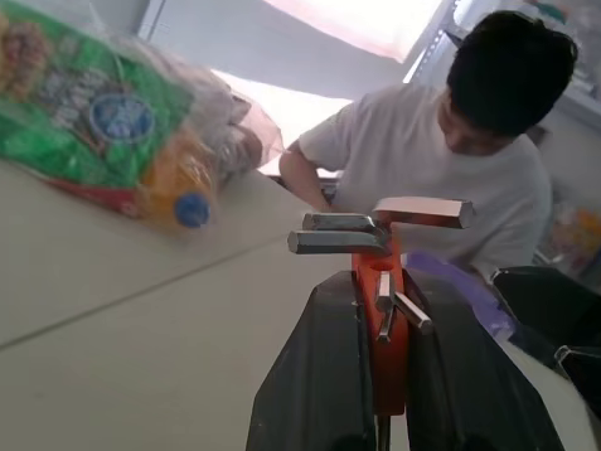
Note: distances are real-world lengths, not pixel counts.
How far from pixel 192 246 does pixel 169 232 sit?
0.96 inches

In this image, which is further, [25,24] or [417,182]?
[417,182]

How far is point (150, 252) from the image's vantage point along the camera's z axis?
41.6 cm

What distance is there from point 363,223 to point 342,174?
3.190ft

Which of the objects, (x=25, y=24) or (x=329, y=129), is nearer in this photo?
(x=25, y=24)

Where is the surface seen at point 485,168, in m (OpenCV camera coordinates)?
(0.354, -0.110, 0.932)

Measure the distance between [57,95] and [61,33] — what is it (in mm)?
54

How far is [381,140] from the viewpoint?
991 millimetres

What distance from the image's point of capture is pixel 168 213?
1.437 ft

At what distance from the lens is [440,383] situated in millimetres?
63

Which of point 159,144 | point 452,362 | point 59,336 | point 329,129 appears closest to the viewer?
point 452,362

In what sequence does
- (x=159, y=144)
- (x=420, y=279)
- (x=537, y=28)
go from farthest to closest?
1. (x=537, y=28)
2. (x=159, y=144)
3. (x=420, y=279)

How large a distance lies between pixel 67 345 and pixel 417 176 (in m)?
0.791

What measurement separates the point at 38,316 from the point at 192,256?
0.534ft

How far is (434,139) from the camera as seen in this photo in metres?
0.945

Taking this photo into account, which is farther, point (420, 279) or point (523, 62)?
point (523, 62)

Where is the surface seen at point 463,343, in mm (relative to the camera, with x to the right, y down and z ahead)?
(23, 16, 67)

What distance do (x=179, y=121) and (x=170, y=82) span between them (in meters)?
0.041

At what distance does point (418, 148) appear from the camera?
3.148 ft

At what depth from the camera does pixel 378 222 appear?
0.095 m

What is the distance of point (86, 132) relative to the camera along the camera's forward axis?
0.430 meters

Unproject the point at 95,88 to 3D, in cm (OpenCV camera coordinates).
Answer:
(-17.4, -11.7, 43.9)

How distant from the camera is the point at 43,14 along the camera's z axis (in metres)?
0.439
